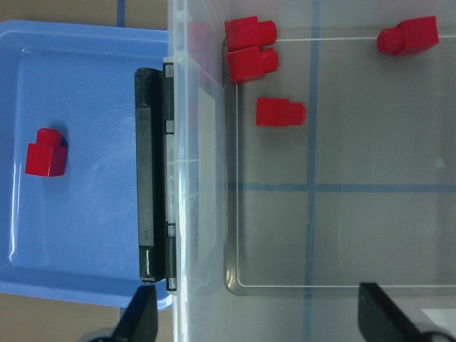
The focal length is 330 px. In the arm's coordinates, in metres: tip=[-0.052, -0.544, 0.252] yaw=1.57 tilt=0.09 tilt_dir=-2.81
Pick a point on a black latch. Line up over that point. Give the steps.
Black latch: at (154, 85)
Spot straight below the gripper: (247, 212)
Gap right in the image ≈ -0.074 m
Gap up in the image ≈ 0.123 m
Image right, in the arm's axes = (cos(yaw), sin(yaw)) = (cos(1.57), sin(1.57)) = (0.001, 1.000)
Image up, in the arm's axes = (-sin(yaw), cos(yaw)) = (-1.000, 0.001)
Move = gap right × image right + gap up × image up = -0.074 × (0.001, 1.000) + 0.123 × (-1.000, 0.001) = (-0.123, -0.074) m
Target = tip + move = (-0.052, -0.544) + (-0.123, -0.074) = (-0.175, -0.618) m
Distance to move = √((-0.123)² + (-0.074)²) = 0.144 m
Lined up to begin with (within 0.02 m)? 0.144 ≥ 0.02, so no
